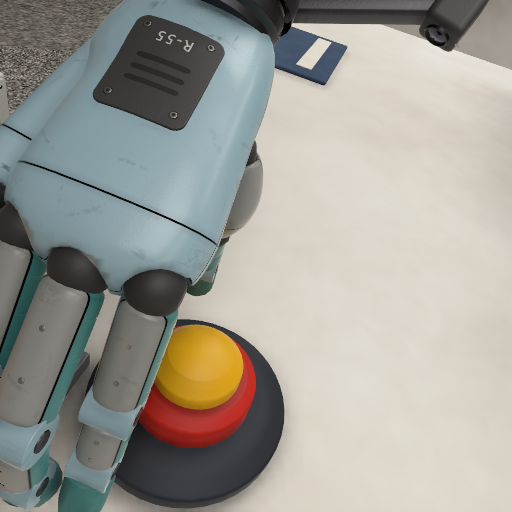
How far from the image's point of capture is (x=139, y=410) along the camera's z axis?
16.8 cm

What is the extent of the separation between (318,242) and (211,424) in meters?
0.25

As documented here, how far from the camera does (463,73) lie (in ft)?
3.63

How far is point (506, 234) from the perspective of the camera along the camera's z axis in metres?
0.56

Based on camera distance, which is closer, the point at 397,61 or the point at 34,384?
the point at 34,384

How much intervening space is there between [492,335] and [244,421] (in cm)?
26.6

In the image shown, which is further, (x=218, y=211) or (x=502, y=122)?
(x=502, y=122)

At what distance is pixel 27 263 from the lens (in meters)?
0.15

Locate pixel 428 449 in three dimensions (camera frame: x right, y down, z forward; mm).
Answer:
(118, 132, 311)

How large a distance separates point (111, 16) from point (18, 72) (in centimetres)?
238.3

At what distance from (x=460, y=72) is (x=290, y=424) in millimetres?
1087

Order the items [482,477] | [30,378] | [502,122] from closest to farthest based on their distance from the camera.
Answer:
[30,378], [482,477], [502,122]

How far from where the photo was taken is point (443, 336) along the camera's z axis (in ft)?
1.31

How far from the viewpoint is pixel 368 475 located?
0.942ft

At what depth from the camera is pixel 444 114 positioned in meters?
0.84

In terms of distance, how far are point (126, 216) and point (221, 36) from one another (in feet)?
0.25

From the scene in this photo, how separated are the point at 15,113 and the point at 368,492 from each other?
0.28 m

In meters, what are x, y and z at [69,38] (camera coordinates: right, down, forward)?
(-1.063, -1.240, 2.599)

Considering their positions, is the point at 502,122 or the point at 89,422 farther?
the point at 502,122

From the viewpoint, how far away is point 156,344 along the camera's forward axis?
151 millimetres

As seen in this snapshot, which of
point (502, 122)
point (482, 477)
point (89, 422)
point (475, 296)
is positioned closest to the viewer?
point (89, 422)

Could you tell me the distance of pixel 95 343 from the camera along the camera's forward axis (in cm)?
31.0

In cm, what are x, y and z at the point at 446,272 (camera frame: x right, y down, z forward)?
(19.7, 1.7, 47.1)
